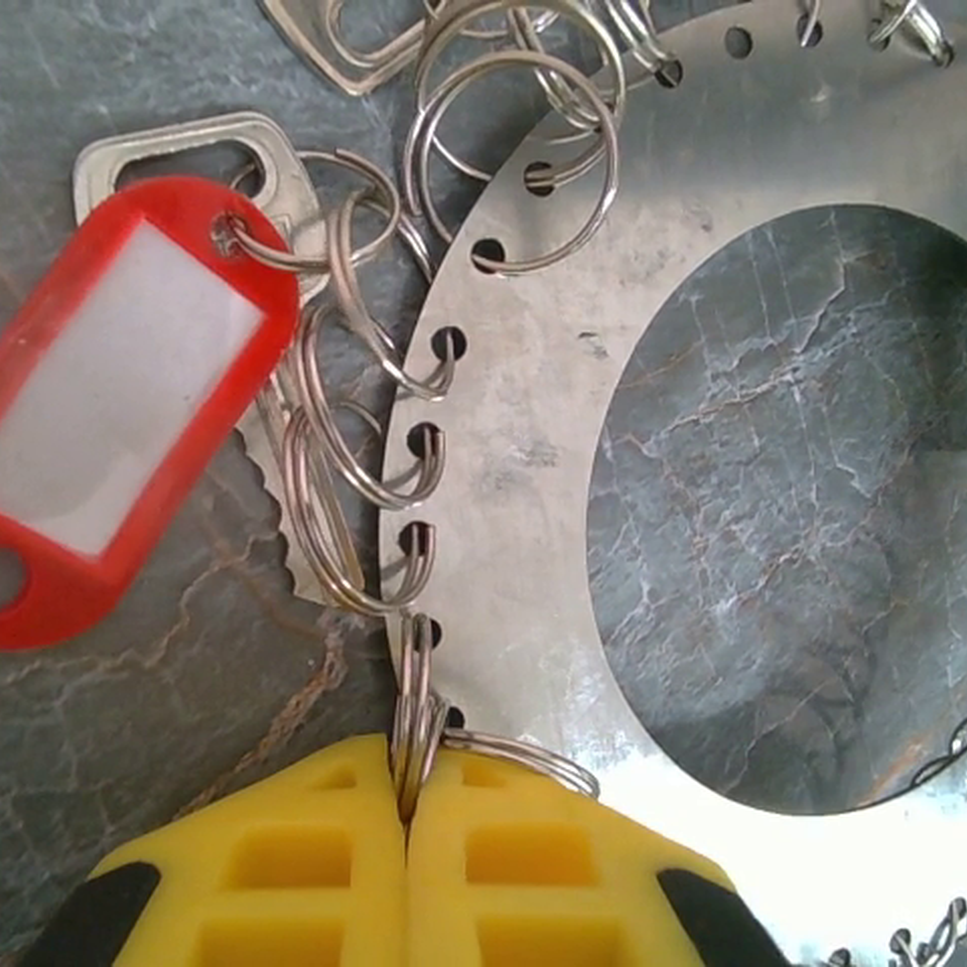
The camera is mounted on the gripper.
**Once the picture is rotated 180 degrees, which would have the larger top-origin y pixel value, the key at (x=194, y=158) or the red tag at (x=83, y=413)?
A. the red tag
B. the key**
B

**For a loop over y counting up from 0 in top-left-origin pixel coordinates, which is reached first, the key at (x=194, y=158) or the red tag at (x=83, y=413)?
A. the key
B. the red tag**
A

